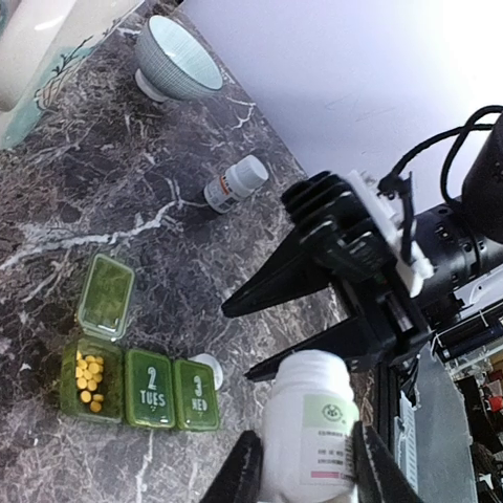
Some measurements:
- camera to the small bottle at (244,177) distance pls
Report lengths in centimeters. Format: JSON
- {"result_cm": 31.9}
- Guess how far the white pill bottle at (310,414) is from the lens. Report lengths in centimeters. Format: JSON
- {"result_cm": 8.6}
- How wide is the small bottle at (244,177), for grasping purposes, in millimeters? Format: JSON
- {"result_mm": 31}
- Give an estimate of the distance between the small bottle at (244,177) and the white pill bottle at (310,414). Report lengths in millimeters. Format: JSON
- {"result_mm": 263}
